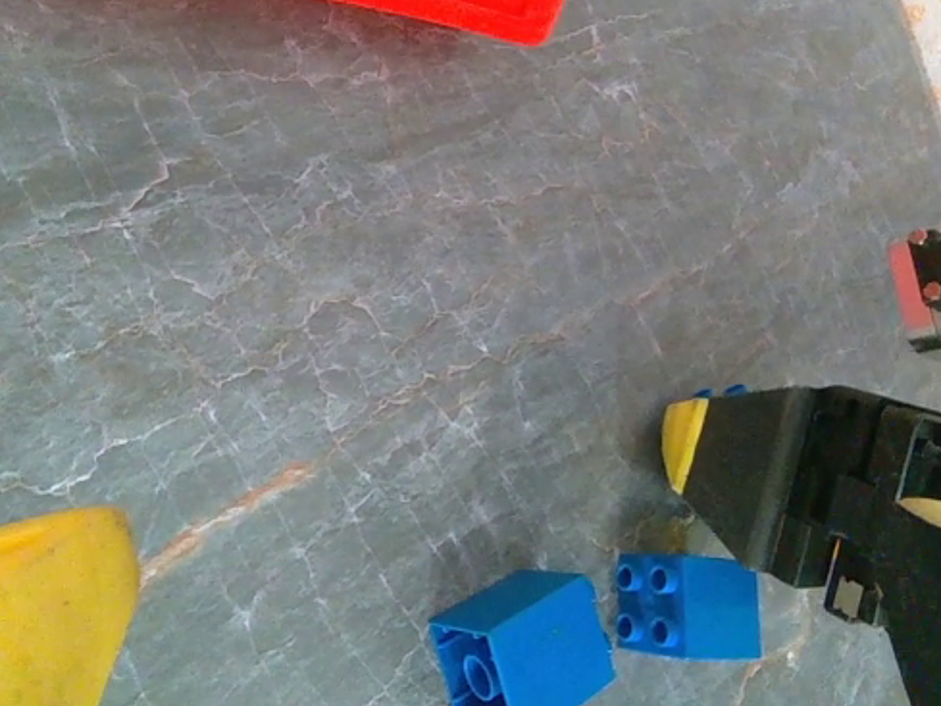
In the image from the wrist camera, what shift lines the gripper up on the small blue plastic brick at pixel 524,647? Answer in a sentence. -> I'd say 7 millimeters to the right and 114 millimeters down.
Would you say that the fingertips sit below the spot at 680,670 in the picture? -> No.
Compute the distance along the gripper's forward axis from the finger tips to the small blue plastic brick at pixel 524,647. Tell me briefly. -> Approx. 72 millimeters.
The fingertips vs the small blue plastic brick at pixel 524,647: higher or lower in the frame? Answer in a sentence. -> The fingertips are higher in the frame.
